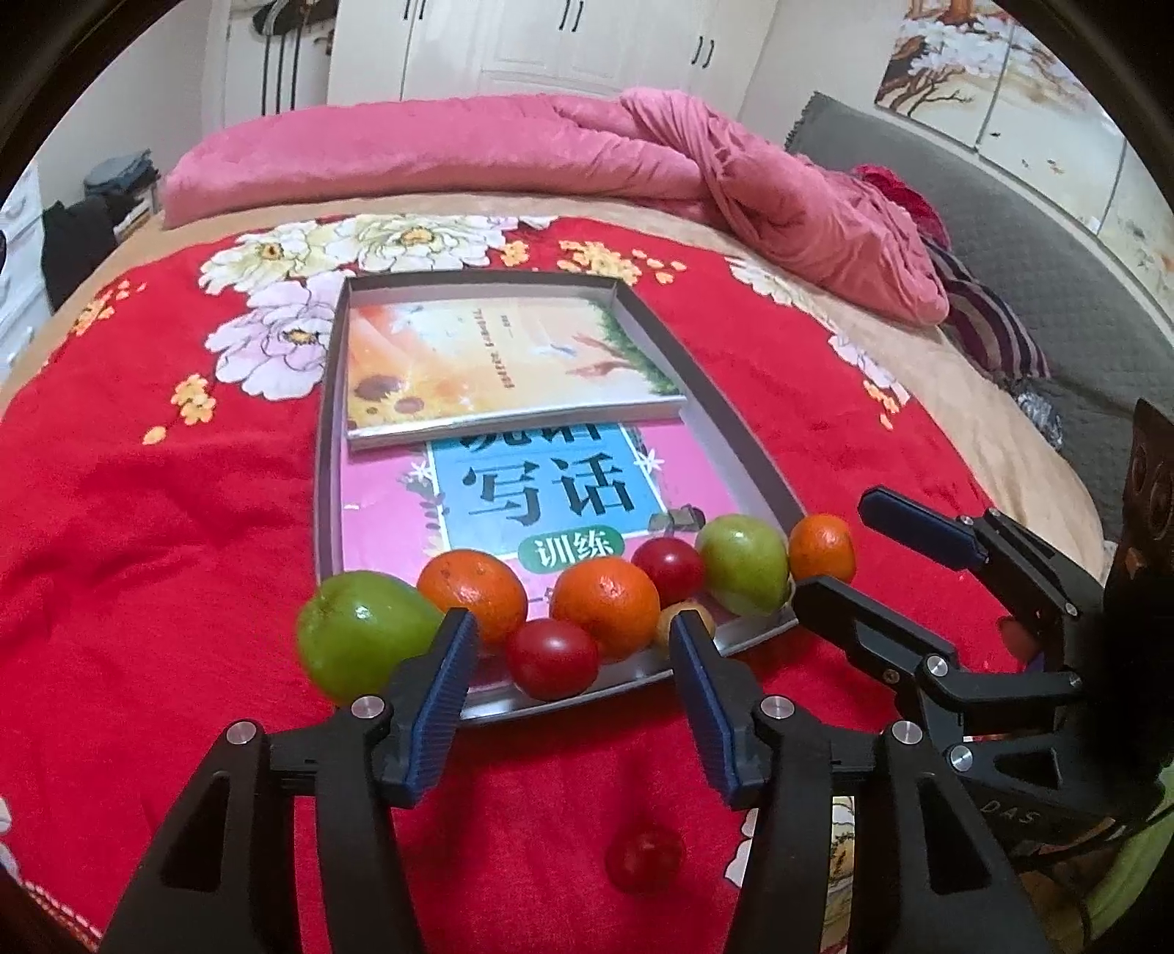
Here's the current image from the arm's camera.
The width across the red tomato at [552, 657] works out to 3.0 cm.
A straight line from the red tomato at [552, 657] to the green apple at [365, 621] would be 5.9 cm long.
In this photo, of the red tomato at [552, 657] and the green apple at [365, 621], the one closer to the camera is the green apple.
